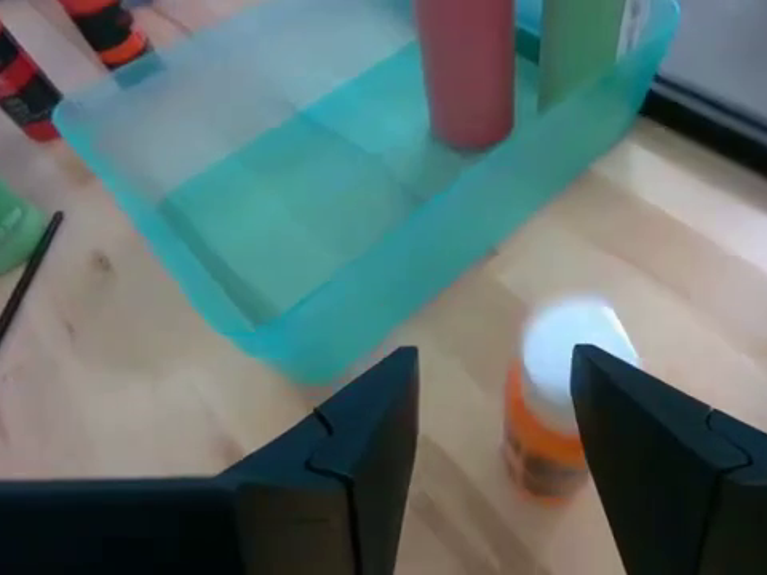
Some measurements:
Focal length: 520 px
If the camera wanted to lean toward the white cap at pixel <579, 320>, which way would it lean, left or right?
right
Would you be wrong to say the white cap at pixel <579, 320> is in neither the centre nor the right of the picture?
yes
